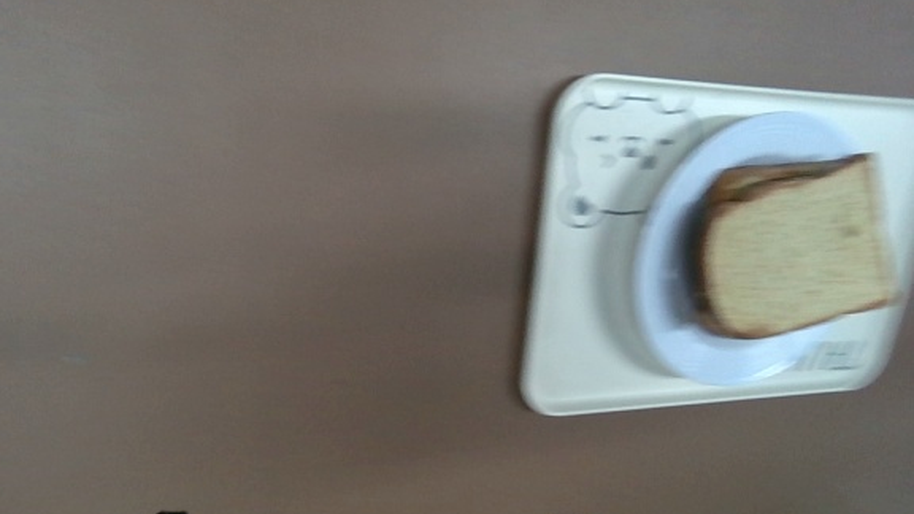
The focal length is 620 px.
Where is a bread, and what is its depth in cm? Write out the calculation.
Position in the image: (792, 245)
Edge pixels: (783, 166), (800, 327)
Size in the image = √((800 − 783)² + (327 − 166)²) = 162 px
Physical size ≈ 12.0 cm
Distance from the camera = focal length × physical size / size in the image = 620 × 12.0 / 162 = 45.9 cm
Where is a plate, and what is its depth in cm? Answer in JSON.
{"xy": [700, 356], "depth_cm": 51.3}
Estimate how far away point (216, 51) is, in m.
0.37
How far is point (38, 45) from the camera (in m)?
0.35
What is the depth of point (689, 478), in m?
0.58
